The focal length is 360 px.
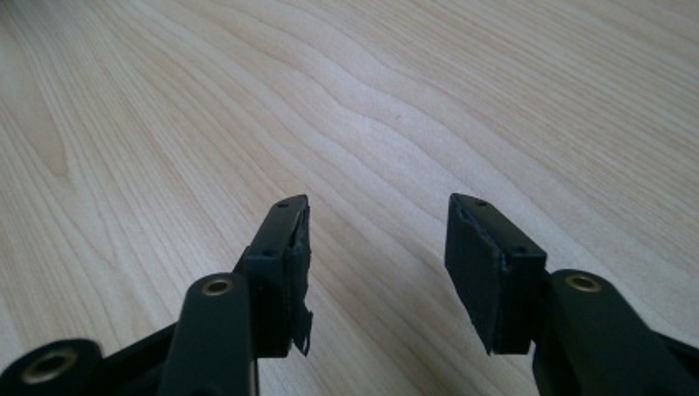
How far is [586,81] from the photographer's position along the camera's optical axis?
0.142 meters

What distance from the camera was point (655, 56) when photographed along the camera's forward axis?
5.61 inches

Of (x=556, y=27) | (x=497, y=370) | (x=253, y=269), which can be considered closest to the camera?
(x=253, y=269)

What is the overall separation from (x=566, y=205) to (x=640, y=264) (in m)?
0.027

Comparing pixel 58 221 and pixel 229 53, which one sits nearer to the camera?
pixel 58 221

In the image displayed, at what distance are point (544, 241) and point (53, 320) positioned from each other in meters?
0.172

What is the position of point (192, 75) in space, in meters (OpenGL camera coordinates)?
(-0.073, 0.057, -0.167)

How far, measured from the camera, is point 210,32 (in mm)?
177

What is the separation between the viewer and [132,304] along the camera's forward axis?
0.410 feet

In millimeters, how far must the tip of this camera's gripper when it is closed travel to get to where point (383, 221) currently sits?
15

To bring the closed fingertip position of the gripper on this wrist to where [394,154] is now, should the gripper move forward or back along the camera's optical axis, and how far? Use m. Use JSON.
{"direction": "forward", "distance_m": 0.025}

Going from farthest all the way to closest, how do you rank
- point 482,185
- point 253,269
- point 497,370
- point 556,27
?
point 556,27 > point 482,185 > point 497,370 > point 253,269

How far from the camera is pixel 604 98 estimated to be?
5.42 inches

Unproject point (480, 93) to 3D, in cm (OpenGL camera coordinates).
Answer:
(5.3, 4.2, -14.5)

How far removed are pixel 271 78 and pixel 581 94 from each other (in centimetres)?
12.8

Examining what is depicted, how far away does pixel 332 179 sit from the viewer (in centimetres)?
13.6

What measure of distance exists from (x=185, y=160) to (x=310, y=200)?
5.7cm

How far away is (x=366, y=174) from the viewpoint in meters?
0.136

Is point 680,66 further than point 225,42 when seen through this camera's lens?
No

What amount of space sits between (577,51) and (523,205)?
0.076m

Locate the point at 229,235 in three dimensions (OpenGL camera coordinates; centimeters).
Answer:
(-4.4, -1.4, -13.2)

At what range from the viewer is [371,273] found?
0.120 metres

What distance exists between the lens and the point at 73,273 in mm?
132

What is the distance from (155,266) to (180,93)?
80 millimetres

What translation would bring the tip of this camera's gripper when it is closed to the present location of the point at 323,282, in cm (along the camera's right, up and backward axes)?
(-1.7, -2.2, -0.8)

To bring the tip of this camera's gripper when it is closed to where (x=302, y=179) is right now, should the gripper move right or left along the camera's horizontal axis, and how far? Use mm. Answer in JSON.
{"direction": "left", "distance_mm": 27}
